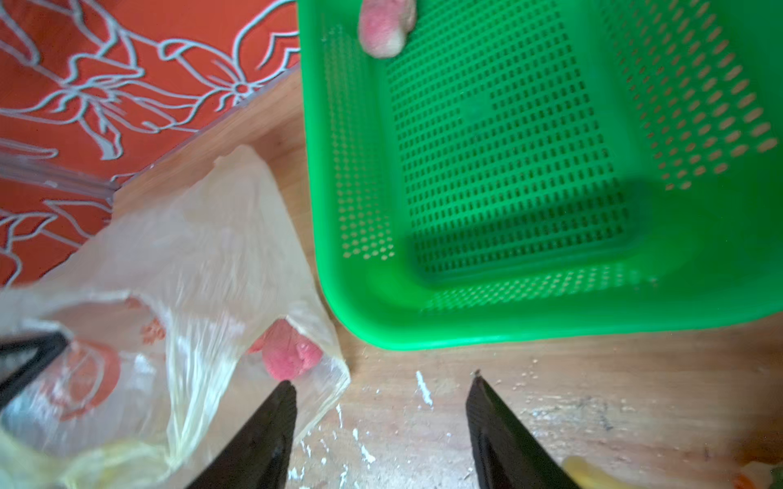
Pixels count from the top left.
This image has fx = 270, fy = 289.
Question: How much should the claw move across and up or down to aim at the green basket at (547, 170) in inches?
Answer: 5.4 inches to the right / 1.3 inches up

